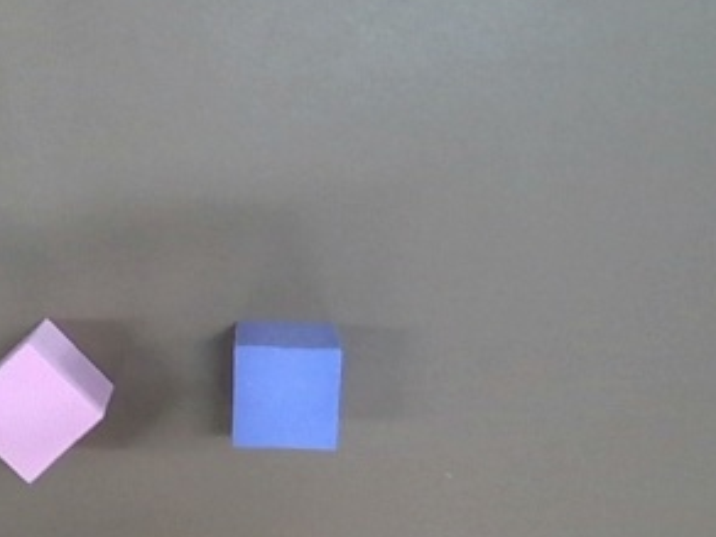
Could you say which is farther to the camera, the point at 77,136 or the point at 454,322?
the point at 454,322

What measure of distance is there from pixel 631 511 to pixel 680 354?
108 millimetres

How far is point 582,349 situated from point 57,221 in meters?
0.33

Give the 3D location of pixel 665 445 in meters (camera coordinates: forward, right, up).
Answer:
(0.621, 0.196, -0.114)

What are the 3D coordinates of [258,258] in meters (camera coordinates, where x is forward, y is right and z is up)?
(0.571, -0.060, 0.005)

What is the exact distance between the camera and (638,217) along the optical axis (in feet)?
1.94

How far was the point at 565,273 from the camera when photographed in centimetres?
59.3

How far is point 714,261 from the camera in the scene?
23.69 inches

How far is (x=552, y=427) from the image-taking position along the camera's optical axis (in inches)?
24.04

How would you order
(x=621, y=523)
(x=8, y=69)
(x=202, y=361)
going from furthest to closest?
(x=621, y=523), (x=202, y=361), (x=8, y=69)

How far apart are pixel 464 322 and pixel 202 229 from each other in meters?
0.17

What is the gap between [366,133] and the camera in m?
0.56

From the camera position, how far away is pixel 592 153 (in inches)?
22.90

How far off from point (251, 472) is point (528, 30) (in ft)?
1.02

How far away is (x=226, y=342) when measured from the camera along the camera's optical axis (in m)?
0.58

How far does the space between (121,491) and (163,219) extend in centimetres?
17.7

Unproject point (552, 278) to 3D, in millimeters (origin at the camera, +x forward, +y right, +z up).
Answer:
(593, 117, -7)

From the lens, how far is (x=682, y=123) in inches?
23.02

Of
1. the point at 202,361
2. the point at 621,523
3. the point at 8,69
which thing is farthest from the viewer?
the point at 621,523

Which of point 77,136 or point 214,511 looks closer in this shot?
point 77,136

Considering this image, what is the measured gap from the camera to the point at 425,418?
600 mm

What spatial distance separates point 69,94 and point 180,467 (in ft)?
0.78

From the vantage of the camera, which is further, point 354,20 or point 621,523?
point 621,523
